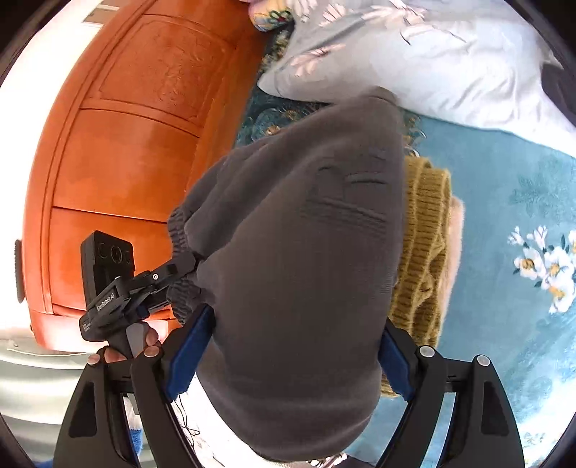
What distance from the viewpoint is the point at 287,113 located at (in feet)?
1.641

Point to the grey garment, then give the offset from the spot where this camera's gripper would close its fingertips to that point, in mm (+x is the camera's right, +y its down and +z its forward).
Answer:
(295, 223), offset (2, -47, -32)

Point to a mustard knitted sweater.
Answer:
(421, 252)

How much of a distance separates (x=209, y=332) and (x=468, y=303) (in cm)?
36.4

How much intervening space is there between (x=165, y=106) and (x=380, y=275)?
64.7 cm

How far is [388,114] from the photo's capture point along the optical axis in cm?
9.5

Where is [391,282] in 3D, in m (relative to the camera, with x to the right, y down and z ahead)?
(0.050, 0.017, 0.098)

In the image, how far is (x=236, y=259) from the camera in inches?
4.12

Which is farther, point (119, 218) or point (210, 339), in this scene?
point (119, 218)

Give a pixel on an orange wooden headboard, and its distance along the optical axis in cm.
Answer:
(126, 162), 42.3 cm

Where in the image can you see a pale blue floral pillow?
(432, 54)

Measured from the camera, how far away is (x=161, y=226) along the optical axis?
545 mm

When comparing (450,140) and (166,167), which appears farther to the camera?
(166,167)

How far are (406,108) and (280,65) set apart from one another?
0.341m

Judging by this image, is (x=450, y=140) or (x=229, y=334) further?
(x=450, y=140)

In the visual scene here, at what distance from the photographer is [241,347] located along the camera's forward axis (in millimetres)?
100

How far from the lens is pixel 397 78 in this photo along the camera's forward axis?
0.250 m

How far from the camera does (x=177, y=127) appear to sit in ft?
1.622

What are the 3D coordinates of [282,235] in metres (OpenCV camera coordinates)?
(-0.002, -0.005, 0.098)

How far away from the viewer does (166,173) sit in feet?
1.695

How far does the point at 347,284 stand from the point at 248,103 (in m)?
0.738

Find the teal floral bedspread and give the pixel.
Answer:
[504, 180]
